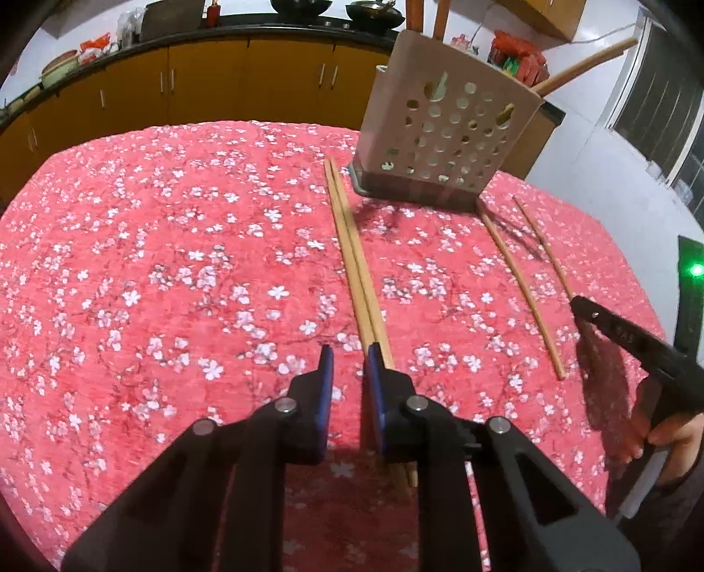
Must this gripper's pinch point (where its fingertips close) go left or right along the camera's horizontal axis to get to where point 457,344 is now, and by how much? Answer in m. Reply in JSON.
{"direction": "right", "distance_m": 0.065}

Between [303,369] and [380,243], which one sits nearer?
[303,369]

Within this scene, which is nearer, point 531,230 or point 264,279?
point 264,279

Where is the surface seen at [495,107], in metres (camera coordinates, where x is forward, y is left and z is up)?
(0.152, -0.111, 0.139)

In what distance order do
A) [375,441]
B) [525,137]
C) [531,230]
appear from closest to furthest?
[375,441], [531,230], [525,137]

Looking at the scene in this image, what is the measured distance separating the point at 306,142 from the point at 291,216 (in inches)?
5.04

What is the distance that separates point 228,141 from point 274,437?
277 millimetres

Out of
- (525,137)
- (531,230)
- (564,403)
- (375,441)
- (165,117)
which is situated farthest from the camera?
(525,137)

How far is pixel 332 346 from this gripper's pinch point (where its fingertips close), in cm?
1.2

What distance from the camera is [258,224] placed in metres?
0.174

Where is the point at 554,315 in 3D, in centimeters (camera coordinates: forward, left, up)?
(19.3, -18.4, -2.6)

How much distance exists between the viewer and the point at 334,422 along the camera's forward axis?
113 mm

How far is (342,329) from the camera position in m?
0.142

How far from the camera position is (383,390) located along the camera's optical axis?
87mm

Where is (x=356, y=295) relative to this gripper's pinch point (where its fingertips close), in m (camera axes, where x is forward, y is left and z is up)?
(0.024, -0.003, 0.030)

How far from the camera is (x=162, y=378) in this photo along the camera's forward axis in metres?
0.102

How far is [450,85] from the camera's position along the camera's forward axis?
13.9 centimetres

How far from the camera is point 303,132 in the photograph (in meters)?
0.273

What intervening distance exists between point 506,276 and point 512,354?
7.6 cm

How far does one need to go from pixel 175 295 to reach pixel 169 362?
4.0 cm

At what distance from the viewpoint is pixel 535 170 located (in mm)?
1509

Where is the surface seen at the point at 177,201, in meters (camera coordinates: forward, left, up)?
(0.171, 0.134, 0.066)

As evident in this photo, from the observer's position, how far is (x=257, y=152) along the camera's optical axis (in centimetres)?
23.0

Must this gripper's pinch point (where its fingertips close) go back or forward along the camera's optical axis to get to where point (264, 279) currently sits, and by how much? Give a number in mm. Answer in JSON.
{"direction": "forward", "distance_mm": 19}

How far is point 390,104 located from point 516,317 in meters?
0.181

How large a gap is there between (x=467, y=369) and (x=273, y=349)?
4.32 inches

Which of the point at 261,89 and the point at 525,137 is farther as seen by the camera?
the point at 525,137
